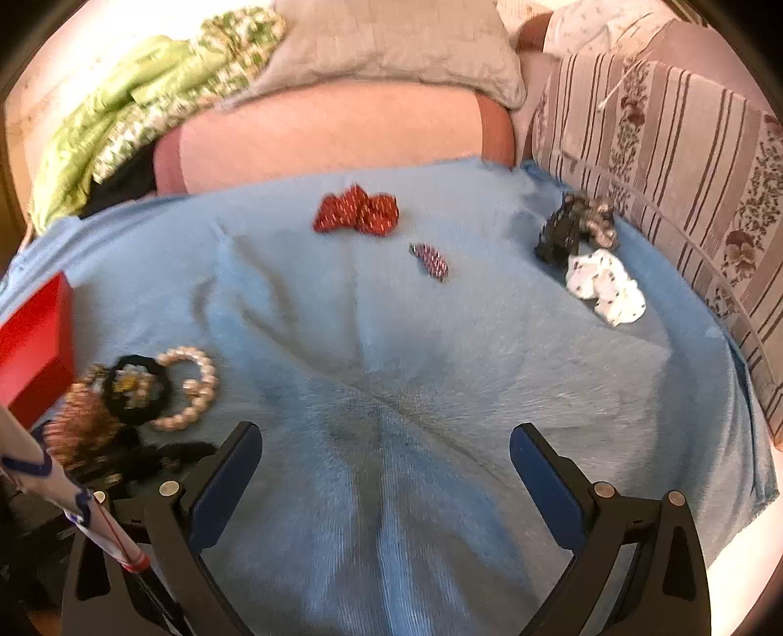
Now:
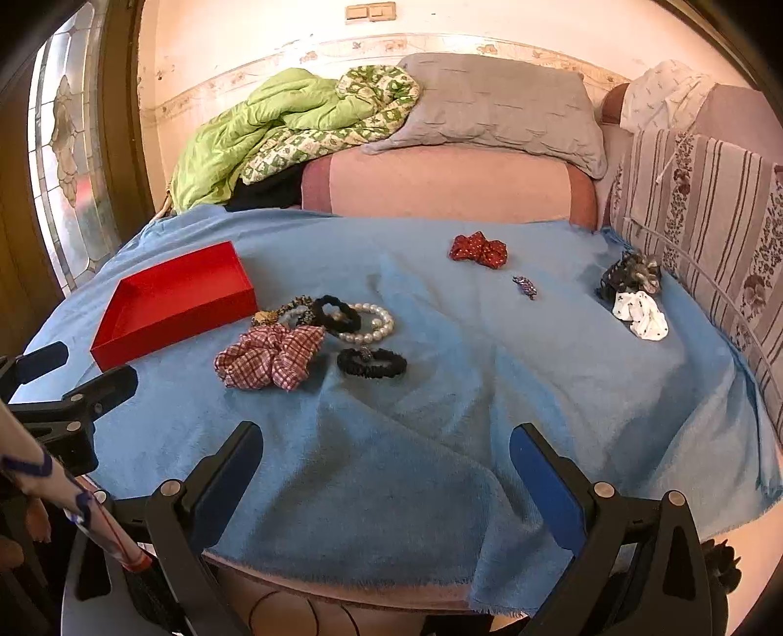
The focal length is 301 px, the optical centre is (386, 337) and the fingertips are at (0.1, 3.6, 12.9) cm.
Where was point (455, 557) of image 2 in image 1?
out of view
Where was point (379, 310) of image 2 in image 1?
[198, 358]
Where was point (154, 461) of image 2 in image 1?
out of view
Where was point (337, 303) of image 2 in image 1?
[141, 361]
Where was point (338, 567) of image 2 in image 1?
out of view
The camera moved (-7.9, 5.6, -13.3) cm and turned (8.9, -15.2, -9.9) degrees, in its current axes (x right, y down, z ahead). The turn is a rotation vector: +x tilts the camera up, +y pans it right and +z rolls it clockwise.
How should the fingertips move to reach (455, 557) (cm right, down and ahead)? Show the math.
Same point in image 1: out of view, so can't triangulate
Depth by eye ≈ 14.4 cm
Right of the camera ≈ 4.2 cm
Down from the camera ≈ 13.4 cm
Offset = (right, down, depth) - fingertips = (4.2, 13.4, 14.4) - (0.1, 3.6, 12.9) = (4.1, 9.8, 1.5) cm
Between the fingers? no
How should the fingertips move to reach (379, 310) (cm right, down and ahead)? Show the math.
Same point in image 1: (198, 358)
Lens distortion: too large to triangulate
Depth by eye ≈ 34.7 cm
Right of the camera = (x - centre x) × depth / focal length = (379 - 386) × 34.7 / 301 = -0.8 cm
Down from the camera = (y - centre y) × depth / focal length = (310 - 337) × 34.7 / 301 = -3.1 cm
Offset = (right, down, depth) - fingertips = (-0.8, -3.1, 34.7) - (0.1, 3.6, 12.9) = (-0.9, -6.7, 21.8) cm
Between the fingers? no
